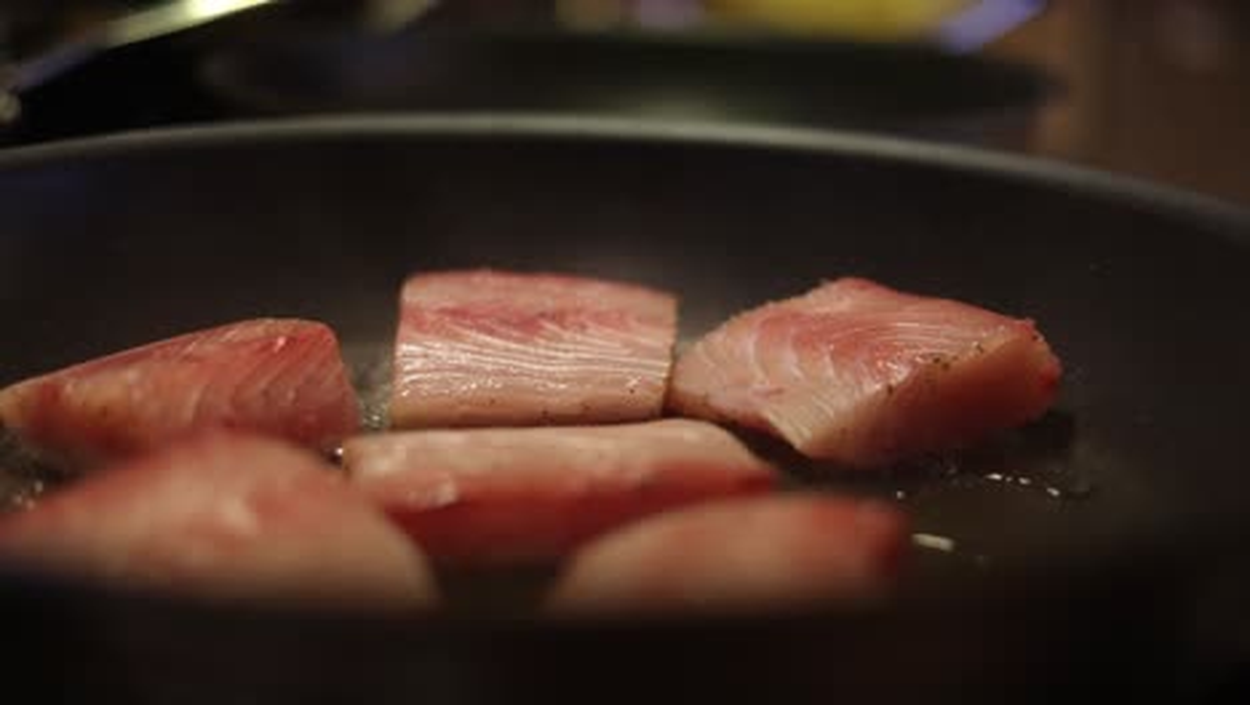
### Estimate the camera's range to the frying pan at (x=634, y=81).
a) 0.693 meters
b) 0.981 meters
a) 0.693 meters

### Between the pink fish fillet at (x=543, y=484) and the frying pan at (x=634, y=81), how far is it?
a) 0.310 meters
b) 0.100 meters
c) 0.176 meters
a) 0.310 meters

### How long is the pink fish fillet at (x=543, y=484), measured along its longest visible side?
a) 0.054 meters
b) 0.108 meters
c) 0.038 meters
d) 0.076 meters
d) 0.076 meters

